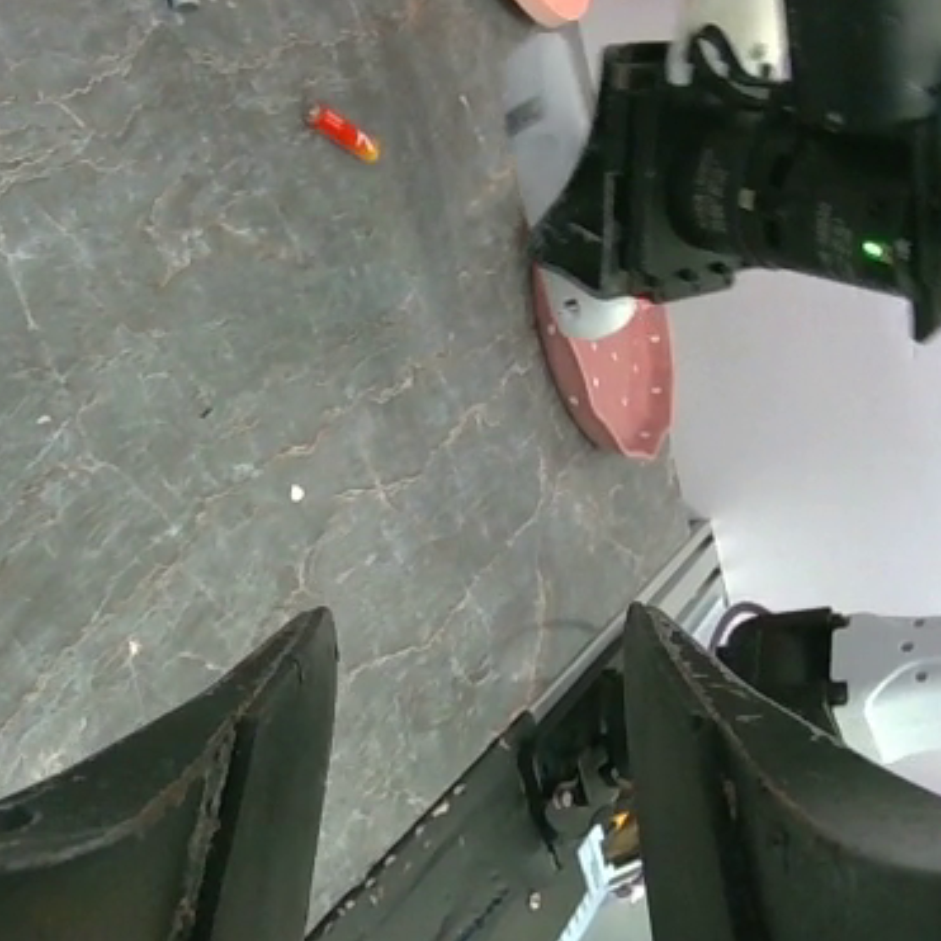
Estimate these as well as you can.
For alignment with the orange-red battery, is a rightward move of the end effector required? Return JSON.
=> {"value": false}
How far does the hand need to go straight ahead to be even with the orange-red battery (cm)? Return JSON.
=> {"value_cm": 31.6}
